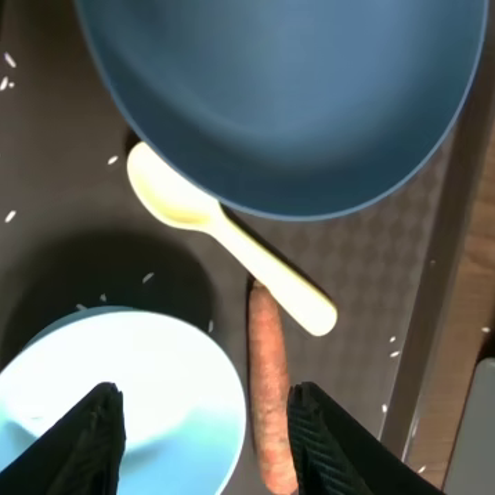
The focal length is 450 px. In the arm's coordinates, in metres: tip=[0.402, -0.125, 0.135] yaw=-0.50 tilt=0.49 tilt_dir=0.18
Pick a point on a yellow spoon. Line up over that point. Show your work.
Yellow spoon: pixel (179, 203)
Spot straight below the gripper: (94, 274)
Gap right in the image ≈ 0.041 m
Gap up in the image ≈ 0.034 m
Image right, in the arm's axes = (cos(yaw), sin(yaw)) = (cos(-0.50), sin(-0.50)) = (0.878, -0.479)
Image up, in the arm's axes = (-sin(yaw), cos(yaw)) = (0.479, 0.878)
Move = gap right × image right + gap up × image up = 0.041 × (0.878, -0.479) + 0.034 × (0.479, 0.878) = (0.052, 0.010) m
Target = tip + move = (0.402, -0.125) + (0.052, 0.010) = (0.454, -0.115) m
Distance to move = √(0.052² + 0.010²) = 0.053 m
Lined up before the move (within 0.02 m)? 0.053 ≥ 0.02, so no
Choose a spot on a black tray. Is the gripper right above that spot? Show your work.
Black tray: pixel (80, 246)
Spot straight below the gripper: (94, 274)
Gap right in the image ≈ -0.006 m
Gap up in the image ≈ 0.014 m
Image right, in the arm's axes = (cos(yaw), sin(yaw)) = (cos(-0.50), sin(-0.50)) = (0.878, -0.479)
Image up, in the arm's axes = (-sin(yaw), cos(yaw)) = (0.479, 0.878)
Move = gap right × image right + gap up × image up = -0.006 × (0.878, -0.479) + 0.014 × (0.479, 0.878) = (0.001, 0.015) m
Target = tip + move = (0.402, -0.125) + (0.001, 0.015) = (0.403, -0.110) m
Distance to move = √(0.001² + 0.015²) = 0.015 m
Lined up (within 0.02 m)? 0.015 < 0.02, so yes
